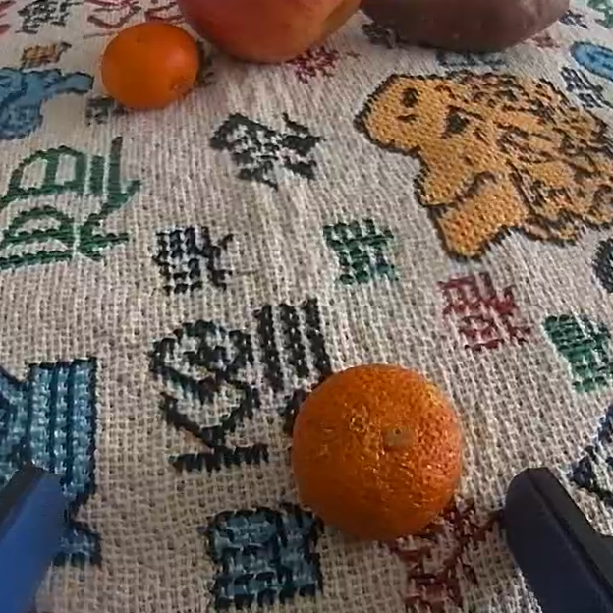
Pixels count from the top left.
> Give the depth of the small orange near (376, 439) relative to the camera. Reply in plain English.
The small orange near (376, 439) sits about 0.099 m away.
> How wide does the hand have to open to take the small orange near (376, 439)? Reply in plain English.
Close to 0.030 m.
